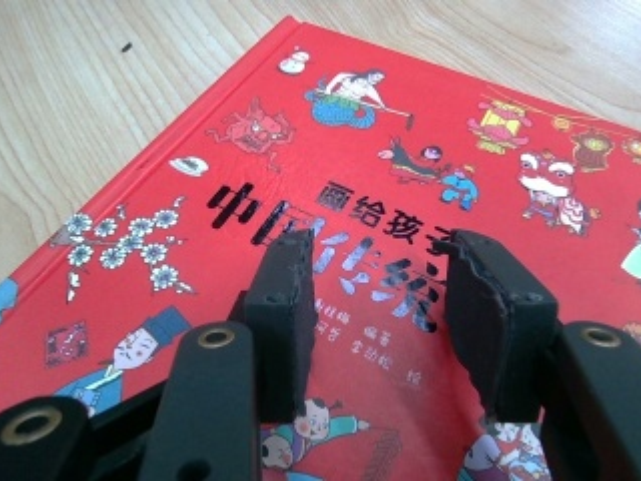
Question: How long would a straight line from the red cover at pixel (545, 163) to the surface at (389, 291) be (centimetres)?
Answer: 6.8

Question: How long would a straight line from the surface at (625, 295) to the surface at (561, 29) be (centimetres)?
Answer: 13.8

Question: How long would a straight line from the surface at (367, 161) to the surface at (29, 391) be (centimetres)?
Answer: 10.7

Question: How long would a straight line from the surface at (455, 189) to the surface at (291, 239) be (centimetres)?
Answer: 6.4

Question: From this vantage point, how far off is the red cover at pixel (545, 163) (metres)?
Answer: 0.133

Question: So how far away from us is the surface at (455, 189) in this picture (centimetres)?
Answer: 13.0

